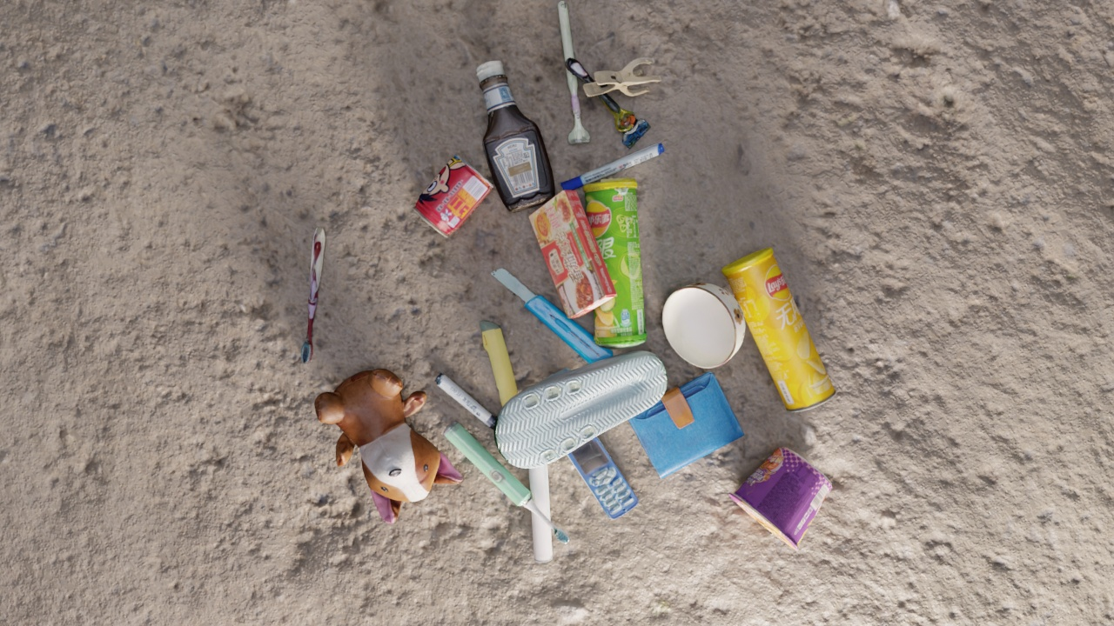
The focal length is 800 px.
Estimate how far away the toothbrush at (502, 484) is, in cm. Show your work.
Opposite edges: (447, 427), (568, 541)
Real span across the view ≈ 22.4 cm
Apparent span = √((568 - 447)² + (541 - 427)²) = 166 px
Depth = focal length × real span / apparent span = 800 × 22.4 / 166 = 108.0 cm
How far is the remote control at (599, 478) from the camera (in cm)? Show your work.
Opposite edges: (582, 445), (627, 512)
Real span across the view ≈ 11.1 cm
Apparent span = √((627 - 582)² + (512 - 445)²) = 81 px
Depth = focal length × real span / apparent span = 800 × 11.1 / 81 = 109.6 cm
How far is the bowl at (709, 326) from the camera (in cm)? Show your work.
Opposite edges: (704, 283), (704, 369)
Real span across the view ≈ 11.3 cm
Apparent span = 369 - 283 = 86 px
Depth = focal length × real span / apparent span = 800 × 11.3 / 86 = 105.1 cm
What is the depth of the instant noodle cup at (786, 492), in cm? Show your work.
Opposite edges: (729, 494), (797, 548)
Real span across the view ≈ 11.4 cm
Apparent span = √((797 - 729)² + (548 - 494)²) = 87 px
Depth = focal length × real span / apparent span = 800 × 11.4 / 87 = 104.8 cm
